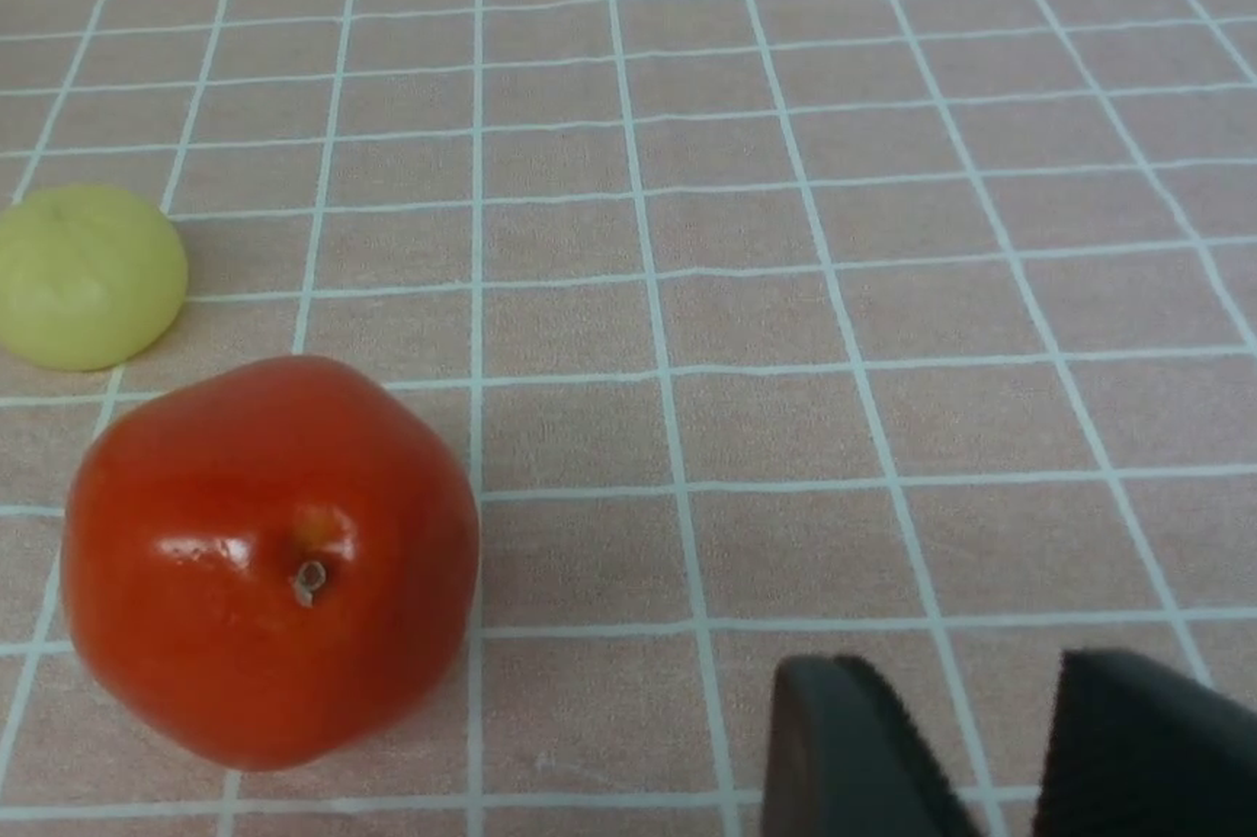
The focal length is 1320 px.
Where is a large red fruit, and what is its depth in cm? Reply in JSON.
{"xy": [268, 576], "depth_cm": 21.7}
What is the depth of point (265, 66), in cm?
46.8
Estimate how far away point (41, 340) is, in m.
0.344
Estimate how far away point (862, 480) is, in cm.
31.0
